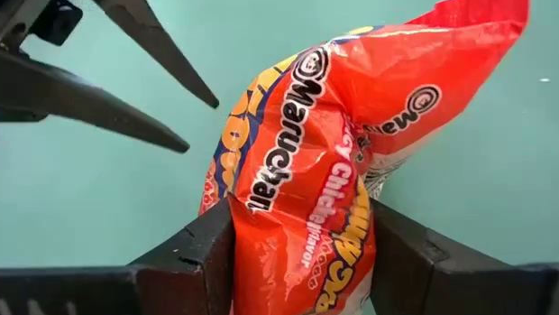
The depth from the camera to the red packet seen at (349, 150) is 7.6 cm.
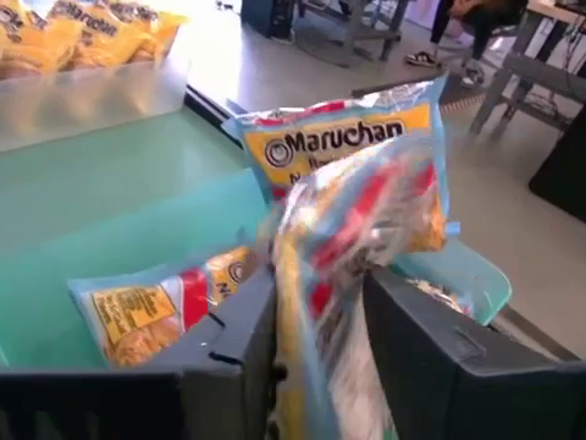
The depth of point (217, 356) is 6.2 cm.
